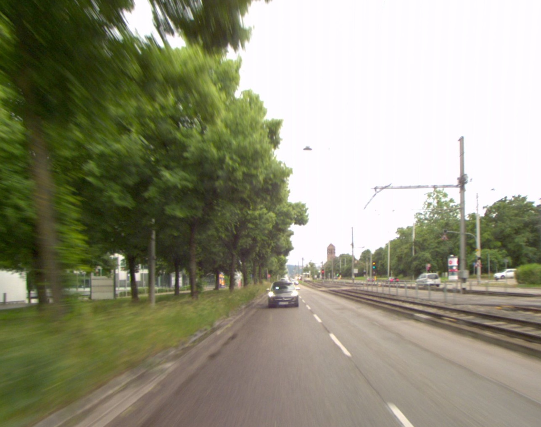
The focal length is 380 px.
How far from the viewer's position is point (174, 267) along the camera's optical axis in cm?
4142

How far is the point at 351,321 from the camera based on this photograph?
13.3 m

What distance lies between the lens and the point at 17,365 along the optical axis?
3.96 metres

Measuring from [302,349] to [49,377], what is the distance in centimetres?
570

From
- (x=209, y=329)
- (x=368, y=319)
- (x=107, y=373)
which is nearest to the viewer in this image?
(x=107, y=373)

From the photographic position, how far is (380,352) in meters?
7.80

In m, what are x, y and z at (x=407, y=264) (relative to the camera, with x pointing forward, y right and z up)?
(75.05, 27.54, -10.17)

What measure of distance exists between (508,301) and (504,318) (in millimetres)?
5930

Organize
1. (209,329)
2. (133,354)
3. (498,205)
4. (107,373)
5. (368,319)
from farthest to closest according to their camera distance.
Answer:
(498,205)
(368,319)
(209,329)
(133,354)
(107,373)

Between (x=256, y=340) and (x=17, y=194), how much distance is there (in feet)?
30.2

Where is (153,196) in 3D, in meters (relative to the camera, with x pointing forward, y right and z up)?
(13.88, -4.07, 0.52)

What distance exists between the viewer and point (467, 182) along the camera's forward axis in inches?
1009

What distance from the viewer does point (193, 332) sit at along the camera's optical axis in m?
9.41

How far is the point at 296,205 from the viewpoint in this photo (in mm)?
26584

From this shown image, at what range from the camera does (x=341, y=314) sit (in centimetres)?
1574

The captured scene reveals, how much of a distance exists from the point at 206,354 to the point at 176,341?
0.75 m

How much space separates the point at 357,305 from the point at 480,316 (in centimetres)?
817

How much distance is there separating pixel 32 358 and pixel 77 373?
60cm

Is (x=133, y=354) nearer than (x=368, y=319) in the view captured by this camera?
Yes

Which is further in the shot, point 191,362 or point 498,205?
point 498,205

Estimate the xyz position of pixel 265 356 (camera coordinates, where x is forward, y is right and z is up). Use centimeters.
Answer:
(799, -9, -312)

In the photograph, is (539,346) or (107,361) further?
(539,346)

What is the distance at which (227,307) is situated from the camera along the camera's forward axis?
1605 cm
